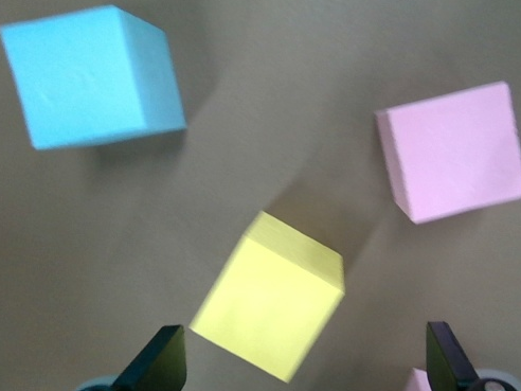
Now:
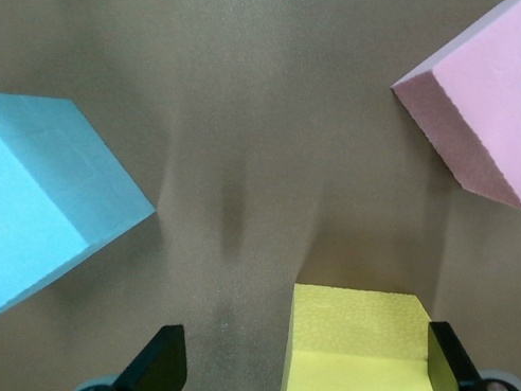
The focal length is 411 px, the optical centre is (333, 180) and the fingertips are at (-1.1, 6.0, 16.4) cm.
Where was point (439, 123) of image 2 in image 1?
[390, 148]
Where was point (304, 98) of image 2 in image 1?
[315, 95]
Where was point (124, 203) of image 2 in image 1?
[170, 114]
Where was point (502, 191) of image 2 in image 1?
[406, 204]
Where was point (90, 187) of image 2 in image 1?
[156, 92]
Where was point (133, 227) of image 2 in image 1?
[170, 132]
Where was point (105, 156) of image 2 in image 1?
[170, 77]
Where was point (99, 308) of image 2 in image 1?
[118, 177]
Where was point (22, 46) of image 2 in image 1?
out of view
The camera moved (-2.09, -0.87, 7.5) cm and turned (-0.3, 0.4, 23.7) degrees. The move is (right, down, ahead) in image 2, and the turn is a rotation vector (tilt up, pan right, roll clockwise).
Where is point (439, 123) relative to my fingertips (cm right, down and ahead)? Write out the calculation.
Match in image 1: (390, 148)
Lens distortion: small
Without the rotation = (390, 148) rotated by (0.3, -0.4, -23.7) degrees = (369, 126)
Parallax in x = 369 − 439 = -70 px
Pixels from centre = 369 − 333 = 36 px
Depth = (focal length × move right − pixels from centre × move ahead) ÷ parallax = (411 × (-2.09) − 36 × 7.5) ÷ (-70) = (-858.99 − 270) ÷ (-70) = -1128.99 ÷ (-70) = 16.1 cm
Right of the camera = (x − centre x) × depth ÷ focal length = (439 − 333) × 16.1 ÷ 411 = 4.2 cm
Down from the camera = (y − centre y) × depth ÷ focal length = (123 − 180) × 16.1 ÷ 411 = -2.2 cm
Offset = (right, down, depth) − fingertips = (4.2, -2.2, 16.1) − (-1.1, 6.0, 16.4) = (5.3, -8.2, -0.3) cm
If I closed now, would that point be between the fingertips? no
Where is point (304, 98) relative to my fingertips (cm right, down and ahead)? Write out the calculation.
Match in image 1: (315, 95)
Lens distortion: small
Without the rotation = (315, 95) rotated by (0.3, -0.4, -23.7) degrees = (279, 108)
Parallax in x = 279 − 304 = -25 px
Pixels from centre = 279 − 333 = -54 px
Depth = (focal length × move right − pixels from centre × move ahead) ÷ parallax = (411 × (-2.09) − (-54) × 7.5) ÷ (-25) = (-858.99 − (-405)) ÷ (-25) = -453.99 ÷ (-25) = 18.2 cm
Right of the camera = (x − centre x) × depth ÷ focal length = (304 − 333) × 18.2 ÷ 411 = -1.3 cm
Down from the camera = (y − centre y) × depth ÷ focal length = (98 − 180) × 18.2 ÷ 411 = -3.6 cm
Offset = (right, down, depth) − fingertips = (-1.3, -3.6, 18.2) − (-1.1, 6.0, 16.4) = (-0.2, -9.6, 1.8) cm
If I closed now, would that point be between the fingertips? no
